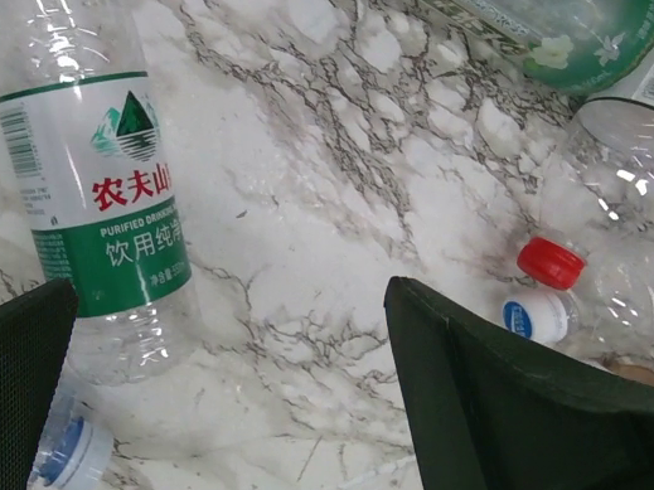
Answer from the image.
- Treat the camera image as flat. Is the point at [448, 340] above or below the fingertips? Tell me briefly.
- The point at [448, 340] appears below the fingertips in the camera image.
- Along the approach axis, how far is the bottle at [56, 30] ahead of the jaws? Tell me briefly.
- About 5.8 inches, forward only.
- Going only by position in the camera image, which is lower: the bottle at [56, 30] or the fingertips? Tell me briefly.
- The fingertips are lower in the camera image.
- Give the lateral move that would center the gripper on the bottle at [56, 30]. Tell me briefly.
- Something like 3.3 inches left.
